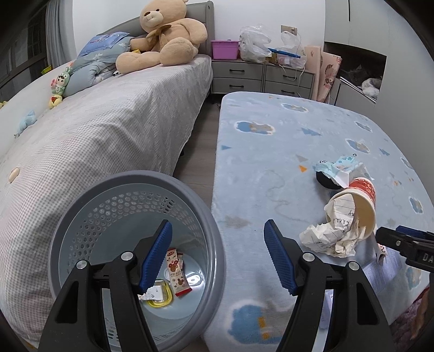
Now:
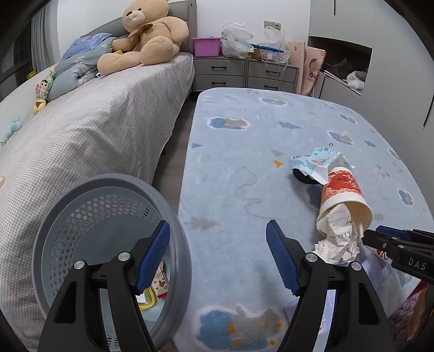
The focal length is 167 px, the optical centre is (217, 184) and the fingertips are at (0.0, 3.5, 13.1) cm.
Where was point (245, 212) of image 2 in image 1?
[275, 213]
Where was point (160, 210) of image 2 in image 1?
[197, 208]
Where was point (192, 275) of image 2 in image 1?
[226, 271]
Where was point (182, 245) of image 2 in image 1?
[217, 243]
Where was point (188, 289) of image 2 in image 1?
[223, 284]
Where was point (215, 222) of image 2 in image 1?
[248, 221]
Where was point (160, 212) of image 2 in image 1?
[195, 210]
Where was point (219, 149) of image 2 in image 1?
[248, 152]
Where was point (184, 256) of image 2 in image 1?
[219, 252]
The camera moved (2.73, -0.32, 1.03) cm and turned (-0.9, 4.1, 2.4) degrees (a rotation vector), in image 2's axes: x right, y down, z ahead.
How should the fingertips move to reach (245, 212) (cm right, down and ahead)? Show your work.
Same point in image 1: (275, 213)
Lens distortion: too large to triangulate
Depth ~ 19.9 cm
Right of the camera = (x - centre x) * depth / focal length = (245 - 217) * 19.9 / 167 = 3.3 cm
Down from the camera = (y - centre y) * depth / focal length = (212 - 184) * 19.9 / 167 = 3.3 cm
From the fingertips = (right, down, depth) - fingertips = (3.3, 3.3, 19.9) - (0.0, 3.5, 13.1) = (3.3, -0.2, 6.8) cm
Is that point where the fingertips would close? no
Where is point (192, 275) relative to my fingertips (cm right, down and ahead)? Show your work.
Same point in image 1: (226, 271)
Lens distortion: too large to triangulate
Depth ~ 14.9 cm
Right of the camera ~ -2.6 cm
Down from the camera ~ 9.2 cm
From the fingertips = (right, down, depth) - fingertips = (-2.6, 9.2, 14.9) - (0.0, 3.5, 13.1) = (-2.6, 5.7, 1.8) cm
Is that point where the fingertips would close? no
